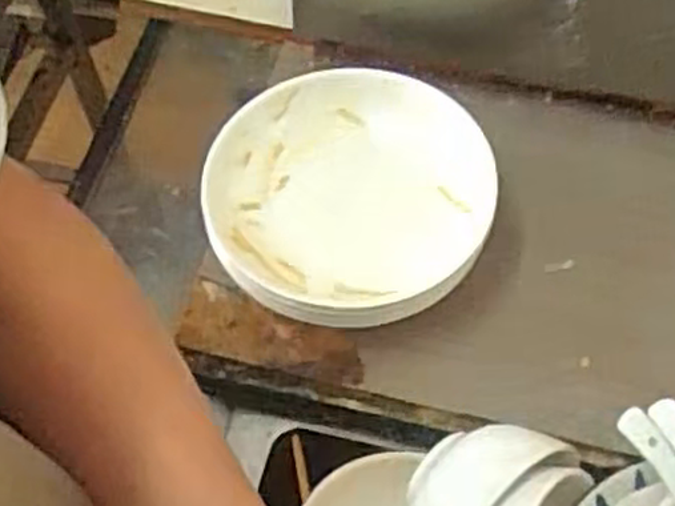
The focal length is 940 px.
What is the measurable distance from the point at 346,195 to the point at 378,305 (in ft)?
0.31

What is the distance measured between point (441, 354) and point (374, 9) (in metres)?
0.24

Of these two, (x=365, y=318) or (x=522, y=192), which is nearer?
(x=365, y=318)

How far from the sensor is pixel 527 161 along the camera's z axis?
64.2 centimetres

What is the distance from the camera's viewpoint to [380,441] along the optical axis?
0.58 metres

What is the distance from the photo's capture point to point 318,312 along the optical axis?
0.54 m

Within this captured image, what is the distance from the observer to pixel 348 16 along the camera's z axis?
0.65 m

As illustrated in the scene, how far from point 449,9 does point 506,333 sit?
213 mm

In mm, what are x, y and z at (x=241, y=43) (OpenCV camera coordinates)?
(-75, -163, 729)

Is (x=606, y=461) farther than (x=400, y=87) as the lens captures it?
No

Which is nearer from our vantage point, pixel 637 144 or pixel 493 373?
pixel 493 373

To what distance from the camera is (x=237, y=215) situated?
581 millimetres

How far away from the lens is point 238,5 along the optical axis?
0.69 m

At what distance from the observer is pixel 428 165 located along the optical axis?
1.947 feet

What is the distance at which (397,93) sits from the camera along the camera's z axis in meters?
0.62

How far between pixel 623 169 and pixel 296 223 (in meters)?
0.23

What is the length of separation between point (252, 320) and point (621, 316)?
22.8 cm

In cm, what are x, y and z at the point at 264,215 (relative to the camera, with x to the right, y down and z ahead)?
(-4.6, -2.4, 58.5)

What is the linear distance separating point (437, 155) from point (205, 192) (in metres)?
0.15

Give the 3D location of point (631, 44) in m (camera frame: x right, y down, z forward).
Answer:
(0.179, -0.127, 0.573)

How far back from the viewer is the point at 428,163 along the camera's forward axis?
23.42 inches
